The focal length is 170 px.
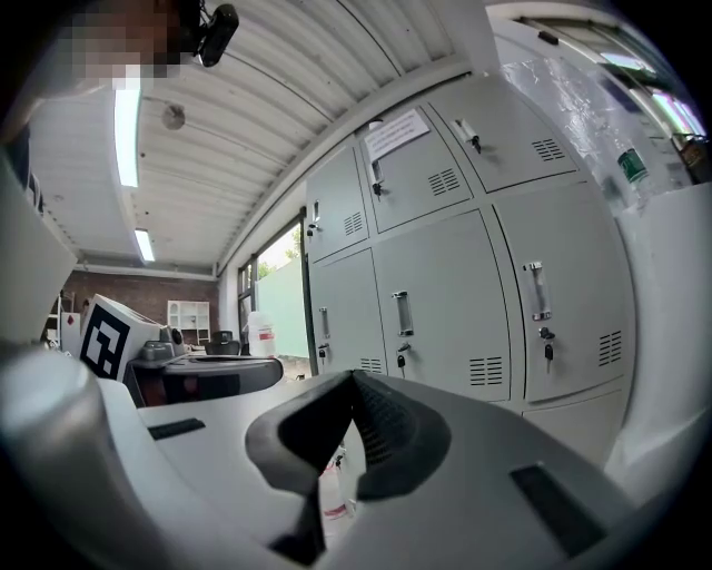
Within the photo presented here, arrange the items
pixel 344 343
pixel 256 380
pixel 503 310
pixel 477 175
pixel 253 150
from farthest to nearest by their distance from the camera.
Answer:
pixel 253 150
pixel 344 343
pixel 477 175
pixel 503 310
pixel 256 380

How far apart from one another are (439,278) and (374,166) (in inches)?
16.56

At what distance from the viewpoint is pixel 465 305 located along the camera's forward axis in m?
0.315

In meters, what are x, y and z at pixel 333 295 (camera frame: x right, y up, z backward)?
(-0.074, -0.033, -0.552)

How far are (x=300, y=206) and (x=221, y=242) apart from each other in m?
2.102

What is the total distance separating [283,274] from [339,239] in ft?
6.128

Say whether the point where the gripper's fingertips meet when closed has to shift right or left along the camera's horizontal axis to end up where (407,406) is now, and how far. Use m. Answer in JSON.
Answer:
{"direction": "right", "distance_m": 0.029}

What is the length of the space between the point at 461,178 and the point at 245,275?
12.746 feet

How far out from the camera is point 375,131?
1.609 feet

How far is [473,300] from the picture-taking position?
30.6 centimetres

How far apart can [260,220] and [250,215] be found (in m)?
0.226

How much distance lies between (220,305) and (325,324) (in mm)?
4093

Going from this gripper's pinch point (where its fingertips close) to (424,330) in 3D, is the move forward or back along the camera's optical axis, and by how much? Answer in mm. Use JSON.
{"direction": "forward", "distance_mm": 259}

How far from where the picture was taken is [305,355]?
5.833 ft

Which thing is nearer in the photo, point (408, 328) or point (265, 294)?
point (408, 328)

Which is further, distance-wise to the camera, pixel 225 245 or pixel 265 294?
pixel 225 245

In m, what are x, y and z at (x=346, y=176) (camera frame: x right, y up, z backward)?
(-0.034, 0.406, -0.561)

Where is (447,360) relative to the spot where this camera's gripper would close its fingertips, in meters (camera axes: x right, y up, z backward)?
(0.209, -0.111, -0.219)

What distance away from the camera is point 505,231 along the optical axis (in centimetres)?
26.8

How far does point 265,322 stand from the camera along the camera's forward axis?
147.3cm

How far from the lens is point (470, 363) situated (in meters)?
0.295

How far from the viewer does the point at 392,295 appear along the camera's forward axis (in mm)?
423

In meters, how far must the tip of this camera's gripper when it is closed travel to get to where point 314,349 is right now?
1.740

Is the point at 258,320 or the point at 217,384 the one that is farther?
the point at 258,320

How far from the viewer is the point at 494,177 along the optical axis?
277 mm

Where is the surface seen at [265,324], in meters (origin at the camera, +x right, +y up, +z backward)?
(-0.855, -0.368, -1.463)

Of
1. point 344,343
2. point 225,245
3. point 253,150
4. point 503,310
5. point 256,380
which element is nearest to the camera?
point 256,380
